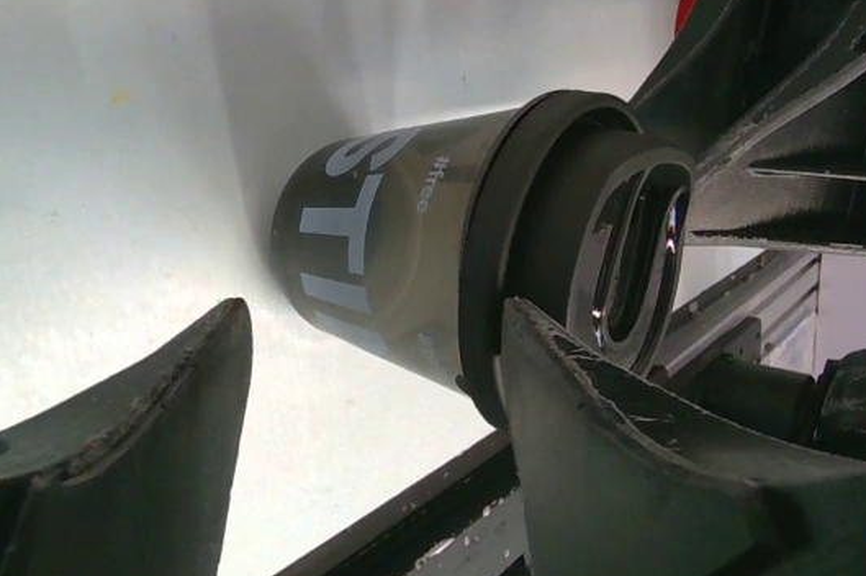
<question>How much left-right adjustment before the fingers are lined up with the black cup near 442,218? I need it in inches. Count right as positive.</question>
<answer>0.6</answer>
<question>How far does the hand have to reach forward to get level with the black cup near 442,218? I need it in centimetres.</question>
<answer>2.5</answer>
